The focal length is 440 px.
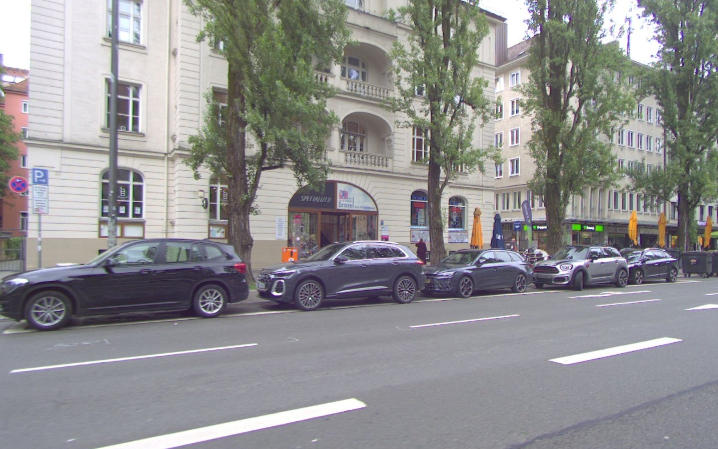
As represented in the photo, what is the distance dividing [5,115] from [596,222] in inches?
2493

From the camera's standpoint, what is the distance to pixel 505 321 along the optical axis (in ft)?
27.7

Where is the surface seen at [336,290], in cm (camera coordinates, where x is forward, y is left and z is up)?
(1075, 57, -157)

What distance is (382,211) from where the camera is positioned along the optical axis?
85.6 ft

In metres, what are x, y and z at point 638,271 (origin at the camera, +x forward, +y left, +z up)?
(18.62, -11.69, -1.89)

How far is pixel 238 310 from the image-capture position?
379 inches

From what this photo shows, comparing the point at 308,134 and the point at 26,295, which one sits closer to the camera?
the point at 26,295

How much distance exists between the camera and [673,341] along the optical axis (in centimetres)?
663

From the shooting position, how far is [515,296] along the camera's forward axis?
40.4 feet

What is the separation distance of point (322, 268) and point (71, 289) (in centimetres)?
512

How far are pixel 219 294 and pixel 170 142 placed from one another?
14.4m

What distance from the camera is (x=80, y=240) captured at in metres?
19.2

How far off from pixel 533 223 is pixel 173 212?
3093 cm

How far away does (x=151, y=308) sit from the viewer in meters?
9.78

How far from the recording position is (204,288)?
30.3ft

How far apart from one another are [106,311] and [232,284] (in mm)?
2818

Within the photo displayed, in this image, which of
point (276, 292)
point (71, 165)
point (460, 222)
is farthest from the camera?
point (460, 222)

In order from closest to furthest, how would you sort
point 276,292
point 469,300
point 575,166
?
point 276,292 < point 469,300 < point 575,166

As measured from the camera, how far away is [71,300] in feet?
26.2

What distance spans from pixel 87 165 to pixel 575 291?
2023cm

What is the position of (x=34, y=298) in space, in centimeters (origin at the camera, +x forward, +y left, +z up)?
(766, 581, -128)

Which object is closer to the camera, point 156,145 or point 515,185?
point 156,145

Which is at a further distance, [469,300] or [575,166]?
[575,166]
